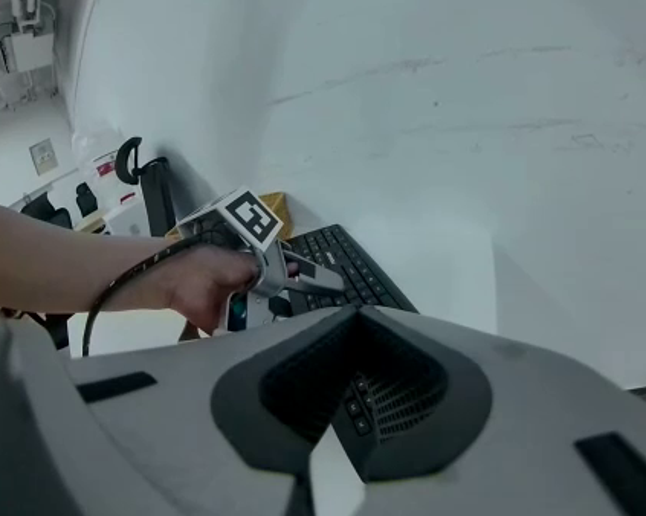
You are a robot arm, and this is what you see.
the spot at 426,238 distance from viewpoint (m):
0.426
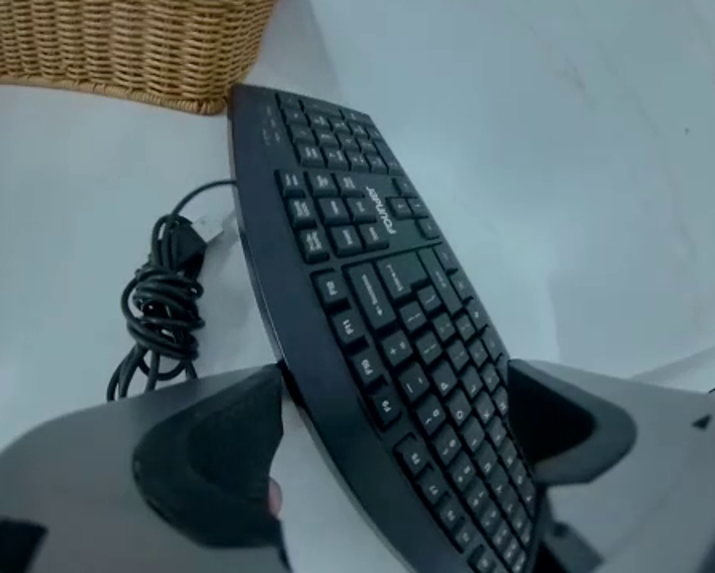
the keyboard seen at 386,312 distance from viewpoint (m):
0.115
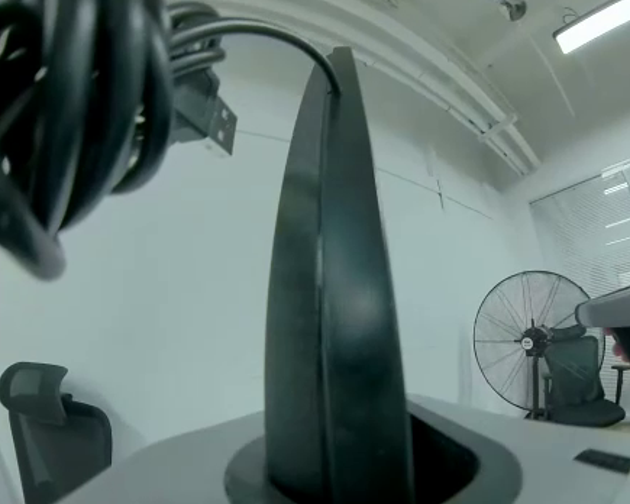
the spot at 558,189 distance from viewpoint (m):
1.273
